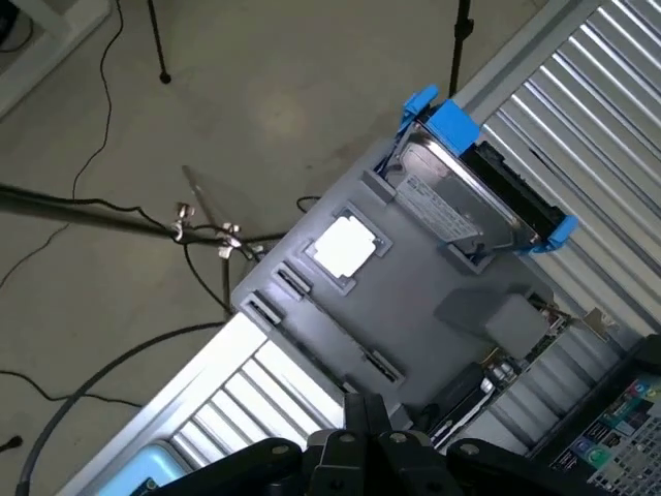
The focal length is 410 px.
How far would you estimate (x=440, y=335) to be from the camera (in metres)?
0.364

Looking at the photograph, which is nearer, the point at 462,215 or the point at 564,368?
the point at 462,215

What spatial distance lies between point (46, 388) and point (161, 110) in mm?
911

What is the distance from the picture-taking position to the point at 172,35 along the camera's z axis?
1254 mm

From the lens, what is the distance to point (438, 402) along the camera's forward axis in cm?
32.0

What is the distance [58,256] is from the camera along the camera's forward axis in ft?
4.034

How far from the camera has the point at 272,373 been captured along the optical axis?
371 mm

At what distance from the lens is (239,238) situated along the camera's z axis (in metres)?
0.853

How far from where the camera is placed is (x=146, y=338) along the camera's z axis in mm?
1219

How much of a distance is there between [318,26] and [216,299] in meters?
0.897

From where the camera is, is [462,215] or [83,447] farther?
[83,447]

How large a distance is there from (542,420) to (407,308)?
162 millimetres

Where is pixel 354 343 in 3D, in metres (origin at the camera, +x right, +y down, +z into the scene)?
(0.022, 0.078, 0.350)

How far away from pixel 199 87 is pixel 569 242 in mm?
1181

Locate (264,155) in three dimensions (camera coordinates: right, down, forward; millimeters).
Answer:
(-197, -295, 1234)

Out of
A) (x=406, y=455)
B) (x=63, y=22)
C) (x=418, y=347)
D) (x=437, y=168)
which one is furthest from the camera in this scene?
(x=63, y=22)

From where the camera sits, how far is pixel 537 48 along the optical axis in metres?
0.385

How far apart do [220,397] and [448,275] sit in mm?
235

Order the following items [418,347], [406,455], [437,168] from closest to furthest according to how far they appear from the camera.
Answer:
1. [406,455]
2. [437,168]
3. [418,347]

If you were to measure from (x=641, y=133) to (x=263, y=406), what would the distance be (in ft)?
1.439

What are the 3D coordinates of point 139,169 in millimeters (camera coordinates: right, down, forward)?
(-578, -252, 1231)

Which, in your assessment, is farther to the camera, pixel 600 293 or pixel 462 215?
pixel 600 293

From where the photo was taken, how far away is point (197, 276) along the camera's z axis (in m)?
1.212
